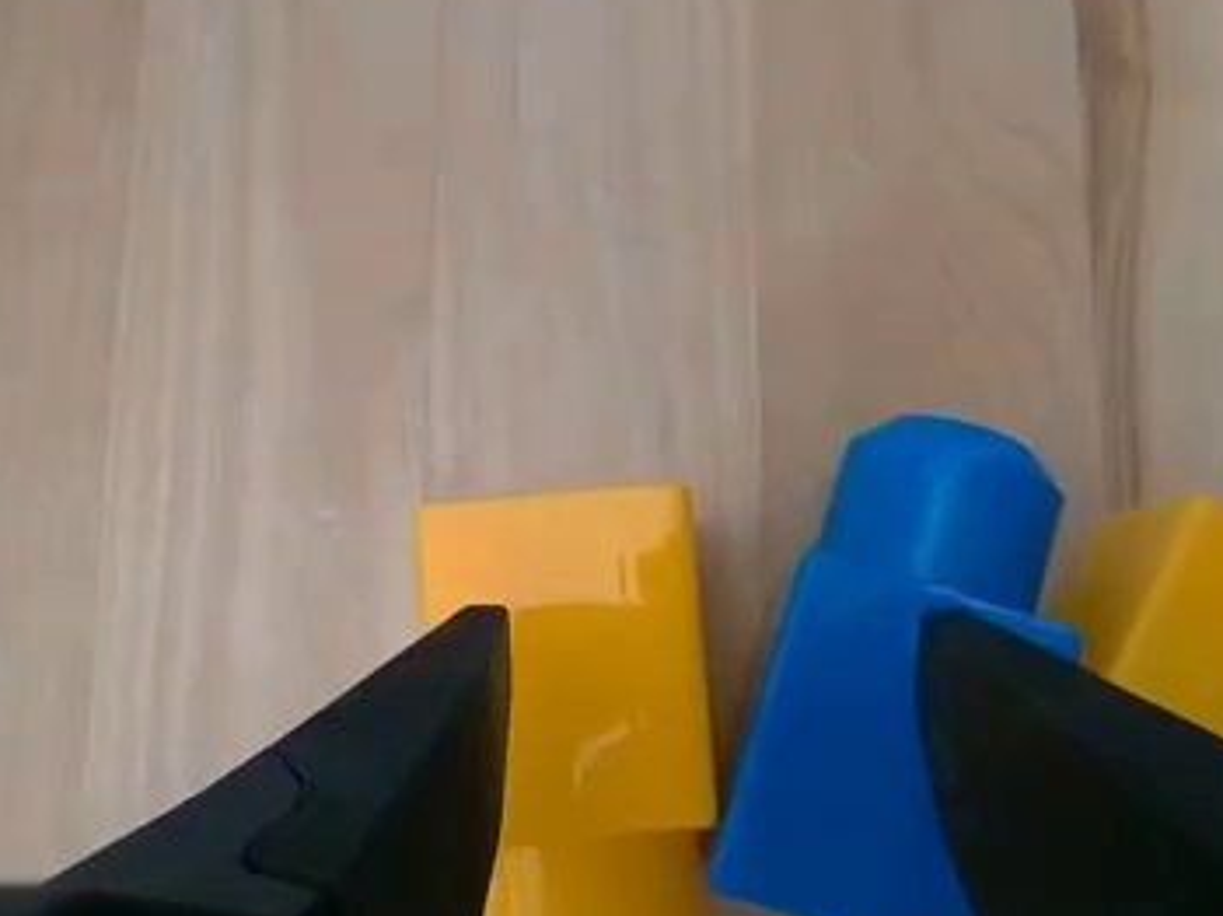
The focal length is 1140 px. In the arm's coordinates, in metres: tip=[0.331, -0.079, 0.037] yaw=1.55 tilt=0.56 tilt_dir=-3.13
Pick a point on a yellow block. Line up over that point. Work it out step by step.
Yellow block: at (581, 718)
Going straight down, the gripper lands at: (705, 680)
Gap right in the picture ≈ -0.013 m
Gap up in the picture ≈ -0.004 m
Picture right, in the arm's axes = (cos(yaw), sin(yaw)) = (cos(1.55), sin(1.55)) = (0.021, 1.000)
Picture up, in the arm's axes = (-sin(yaw), cos(yaw)) = (-1.000, 0.021)
Move = gap right × picture right + gap up × picture up = -0.013 × (0.021, 1.000) + (-0.004) × (-1.000, 0.021) = (0.004, -0.013) m
Goal = tip + move = (0.331, -0.079) + (0.004, -0.013) = (0.335, -0.092) m
Distance to move = √(0.004² + (-0.013)²) = 0.014 m
Lined up before the move (within 0.02 m)? 0.014 < 0.02, so yes
